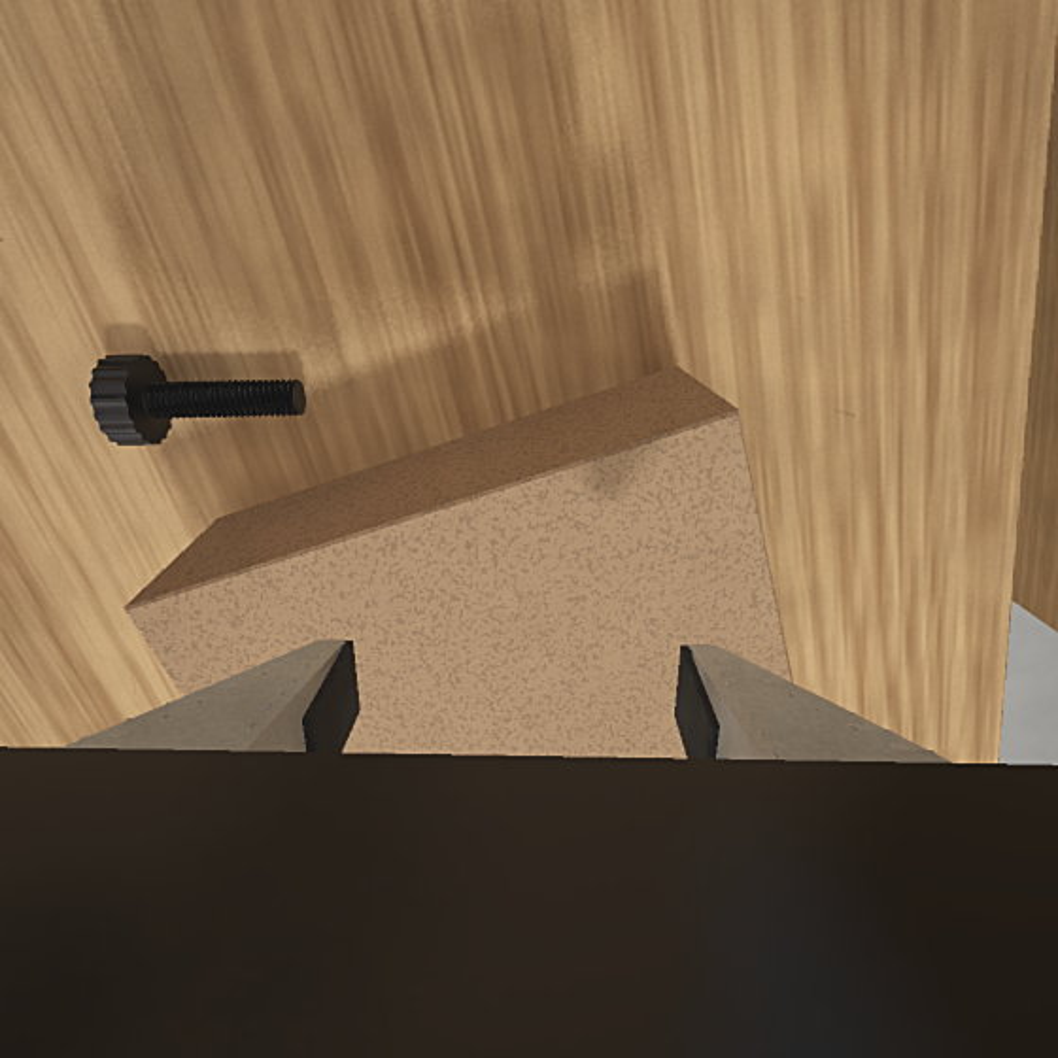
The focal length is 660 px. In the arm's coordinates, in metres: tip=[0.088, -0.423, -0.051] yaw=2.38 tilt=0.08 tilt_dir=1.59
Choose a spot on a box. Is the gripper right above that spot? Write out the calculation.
Box: pixel (499, 579)
Going straight down, the gripper lands at: (513, 558)
Gap right in the image ≈ -0.003 m
Gap up in the image ≈ -0.004 m
Image right, in the arm's axes = (cos(yaw), sin(yaw)) = (cos(2.38), sin(2.38)) = (-0.724, 0.690)
Image up, in the arm's axes = (-sin(yaw), cos(yaw)) = (-0.690, -0.724)
Move = gap right · image right + gap up · image up = -0.003 · (-0.724, 0.690) + (-0.004) · (-0.690, -0.724) = (0.005, 0.001) m
Goal = tip + move = (0.088, -0.423) + (0.005, 0.001) = (0.093, -0.422) m
Distance to move = √(0.005² + 0.001²) = 0.005 m
Lined up (within 0.02 m)? 0.005 < 0.02, so yes
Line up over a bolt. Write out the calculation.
Bolt: pixel (148, 401)
Going straight down, the gripper lands at: (513, 558)
Gap right in the image ≈ -0.095 m
Gap up in the image ≈ 0.029 m
Image right, in the arm's axes = (cos(yaw), sin(yaw)) = (cos(2.38), sin(2.38)) = (-0.724, 0.690)
Image up, in the arm's axes = (-sin(yaw), cos(yaw)) = (-0.690, -0.724)
Move = gap right · image right + gap up · image up = -0.095 · (-0.724, 0.690) + 0.029 · (-0.690, -0.724) = (0.049, -0.087) m
Goal = tip + move = (0.088, -0.423) + (0.049, -0.087) = (0.137, -0.510) m
Distance to move = √(0.049² + (-0.087)²) = 0.100 m
Lined up before moving (within 0.02 m)? 0.100 ≥ 0.02, so no
